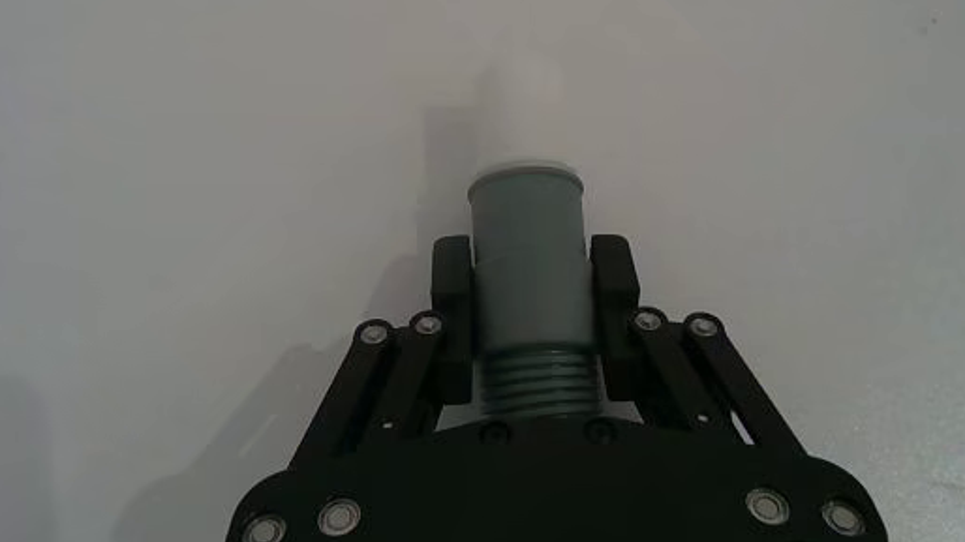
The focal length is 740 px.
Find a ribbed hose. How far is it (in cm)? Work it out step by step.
Location: (526, 381)
Opposite edges: (483, 383), (597, 383)
Span in pixels = 597 − 483 = 114 px
True span ≈ 2.4 cm
Depth = focal length × true span / span in pixels = 740 × 2.4 / 114 = 15.6 cm
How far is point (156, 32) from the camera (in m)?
0.230
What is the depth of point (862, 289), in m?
0.186
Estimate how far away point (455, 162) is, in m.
0.215
